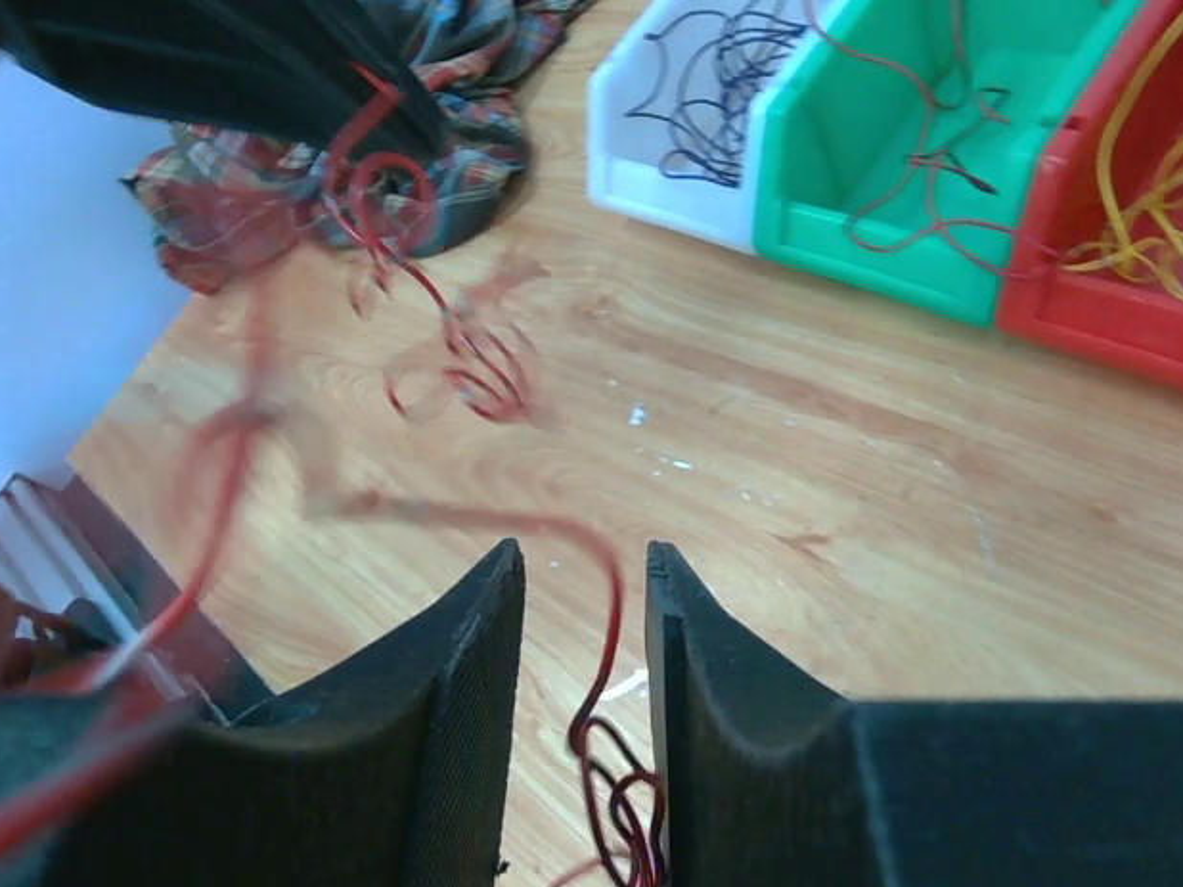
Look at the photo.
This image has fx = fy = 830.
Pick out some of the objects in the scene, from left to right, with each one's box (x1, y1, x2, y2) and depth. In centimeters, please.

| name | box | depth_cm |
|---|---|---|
| white plastic bin | [588, 0, 819, 253] | 45.8 |
| green plastic bin | [754, 0, 1143, 326] | 39.6 |

